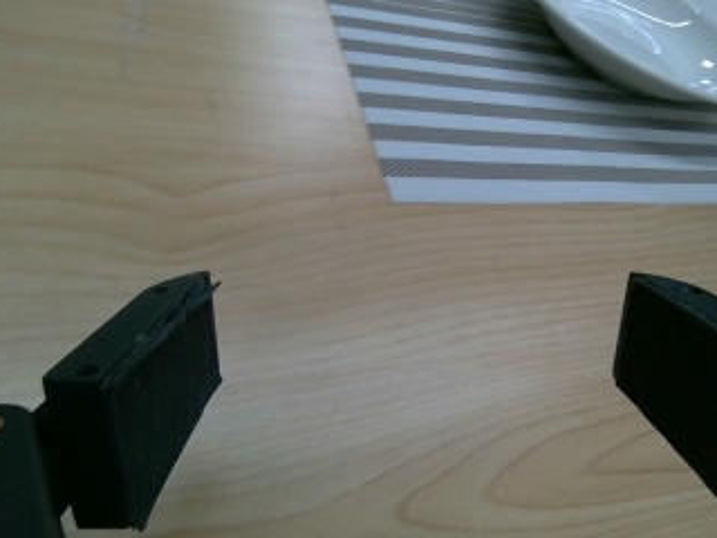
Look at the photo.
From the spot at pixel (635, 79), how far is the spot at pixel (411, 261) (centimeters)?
19.7
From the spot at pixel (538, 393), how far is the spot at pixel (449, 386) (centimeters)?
3.4
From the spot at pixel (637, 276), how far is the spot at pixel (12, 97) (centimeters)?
21.1
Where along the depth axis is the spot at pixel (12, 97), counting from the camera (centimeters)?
18.1
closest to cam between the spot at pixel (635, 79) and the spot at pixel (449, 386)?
spot at pixel (449, 386)
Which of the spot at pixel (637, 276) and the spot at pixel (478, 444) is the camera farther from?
spot at pixel (478, 444)
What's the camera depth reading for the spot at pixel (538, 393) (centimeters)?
16.8
